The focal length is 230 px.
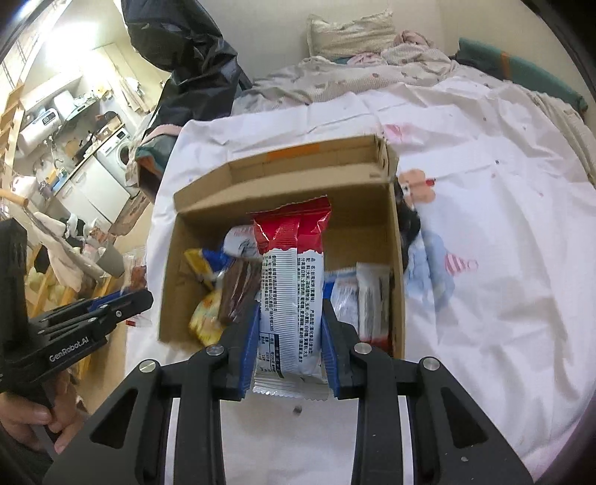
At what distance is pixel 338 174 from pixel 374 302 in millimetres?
155

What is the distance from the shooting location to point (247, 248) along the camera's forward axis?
0.29 metres

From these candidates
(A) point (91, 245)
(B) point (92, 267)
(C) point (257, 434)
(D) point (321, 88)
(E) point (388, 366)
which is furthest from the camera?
(A) point (91, 245)

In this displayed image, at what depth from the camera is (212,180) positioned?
381 mm

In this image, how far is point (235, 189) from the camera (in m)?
0.34

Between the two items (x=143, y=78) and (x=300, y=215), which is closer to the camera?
(x=300, y=215)

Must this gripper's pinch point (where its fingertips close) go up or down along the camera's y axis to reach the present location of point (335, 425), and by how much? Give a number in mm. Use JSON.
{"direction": "down", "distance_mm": 167}

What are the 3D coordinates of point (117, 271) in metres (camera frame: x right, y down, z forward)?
(-1.291, 0.171, 1.380)

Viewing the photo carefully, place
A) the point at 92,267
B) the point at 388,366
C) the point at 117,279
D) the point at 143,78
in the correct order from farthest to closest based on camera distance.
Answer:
the point at 143,78 → the point at 117,279 → the point at 92,267 → the point at 388,366

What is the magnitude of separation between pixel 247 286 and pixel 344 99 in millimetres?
729

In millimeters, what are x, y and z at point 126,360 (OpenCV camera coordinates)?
(-349, 240, 356)

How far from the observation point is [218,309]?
264 millimetres

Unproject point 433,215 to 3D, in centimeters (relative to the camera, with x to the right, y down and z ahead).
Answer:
(23.0, -5.1, 30.9)

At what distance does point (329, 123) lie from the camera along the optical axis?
576 millimetres

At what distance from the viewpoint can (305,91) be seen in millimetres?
738

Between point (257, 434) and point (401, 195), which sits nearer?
point (257, 434)

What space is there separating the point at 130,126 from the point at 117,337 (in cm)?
257.9

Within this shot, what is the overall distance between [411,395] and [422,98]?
2.478ft

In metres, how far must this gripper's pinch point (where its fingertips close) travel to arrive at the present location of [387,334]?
0.15

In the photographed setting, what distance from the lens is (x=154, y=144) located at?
490 mm

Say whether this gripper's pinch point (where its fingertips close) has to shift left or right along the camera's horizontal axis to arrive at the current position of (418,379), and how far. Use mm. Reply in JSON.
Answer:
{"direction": "right", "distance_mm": 45}

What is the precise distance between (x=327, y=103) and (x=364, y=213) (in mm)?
634

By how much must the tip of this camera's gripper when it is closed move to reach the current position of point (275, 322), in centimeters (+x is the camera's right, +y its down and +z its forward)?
(-0.8, 0.3, -1.2)

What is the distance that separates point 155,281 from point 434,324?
1.685 ft

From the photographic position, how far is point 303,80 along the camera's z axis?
0.92m

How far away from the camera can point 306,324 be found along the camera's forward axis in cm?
11.4

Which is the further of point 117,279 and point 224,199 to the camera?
point 117,279
